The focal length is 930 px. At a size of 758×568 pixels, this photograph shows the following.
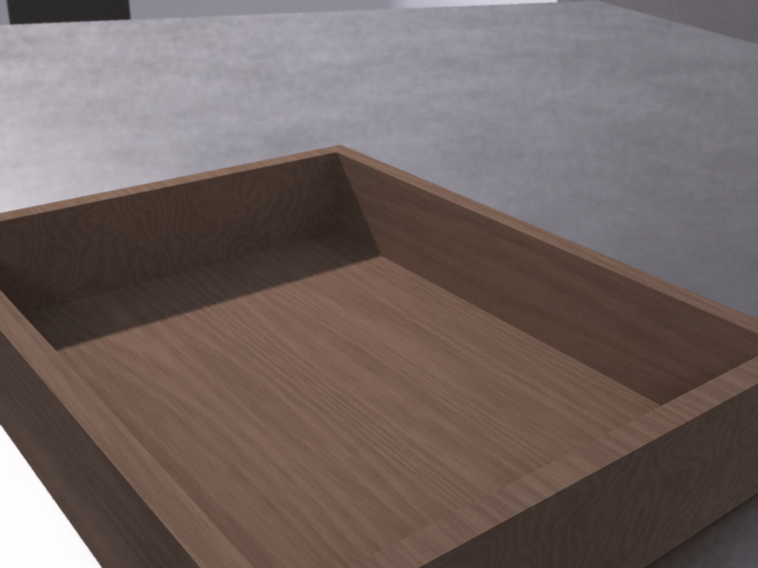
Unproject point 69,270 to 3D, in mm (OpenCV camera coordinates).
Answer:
(-98, -4, 297)

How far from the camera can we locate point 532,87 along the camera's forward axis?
1.946ft

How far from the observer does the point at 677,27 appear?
806mm

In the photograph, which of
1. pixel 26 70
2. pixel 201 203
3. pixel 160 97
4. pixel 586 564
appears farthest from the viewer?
pixel 26 70

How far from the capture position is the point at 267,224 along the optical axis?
338 mm

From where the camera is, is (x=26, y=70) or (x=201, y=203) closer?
(x=201, y=203)

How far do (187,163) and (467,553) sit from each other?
1.052 feet

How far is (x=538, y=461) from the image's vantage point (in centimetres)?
22.8

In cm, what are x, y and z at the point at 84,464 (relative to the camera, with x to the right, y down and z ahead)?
(-5.9, 3.6, 18.7)

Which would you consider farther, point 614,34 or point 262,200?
point 614,34

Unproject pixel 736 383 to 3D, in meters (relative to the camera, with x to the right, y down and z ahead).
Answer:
(0.077, 0.021, 0.202)

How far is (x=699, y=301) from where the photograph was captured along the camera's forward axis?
0.780 feet

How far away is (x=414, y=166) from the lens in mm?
444

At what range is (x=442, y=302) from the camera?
0.306 metres

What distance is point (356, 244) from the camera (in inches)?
13.72

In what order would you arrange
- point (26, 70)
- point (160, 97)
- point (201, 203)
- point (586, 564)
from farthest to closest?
point (26, 70) > point (160, 97) > point (201, 203) > point (586, 564)

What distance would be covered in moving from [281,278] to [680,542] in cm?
16.2

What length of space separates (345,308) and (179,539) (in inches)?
6.03

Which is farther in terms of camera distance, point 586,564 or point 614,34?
point 614,34

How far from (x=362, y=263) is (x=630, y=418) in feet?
0.397

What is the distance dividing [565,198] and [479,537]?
27.3cm

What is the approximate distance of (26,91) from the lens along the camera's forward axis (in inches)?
22.00

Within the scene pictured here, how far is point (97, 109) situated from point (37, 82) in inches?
3.16
